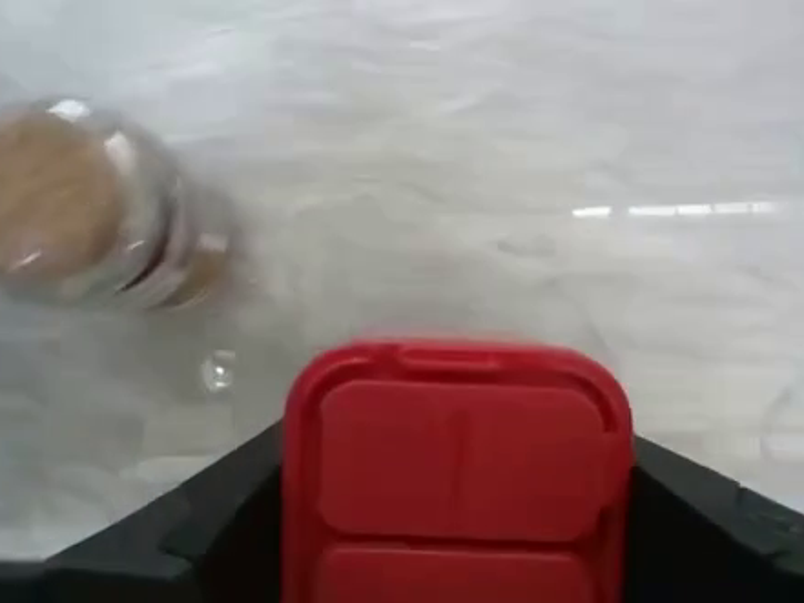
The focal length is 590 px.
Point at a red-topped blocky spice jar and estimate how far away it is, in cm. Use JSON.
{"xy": [456, 492], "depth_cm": 7.6}
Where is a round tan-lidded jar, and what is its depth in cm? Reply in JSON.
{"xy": [72, 201], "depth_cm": 10.5}
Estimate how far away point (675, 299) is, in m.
0.160
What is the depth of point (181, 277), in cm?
13.8
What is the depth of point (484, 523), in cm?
7.6
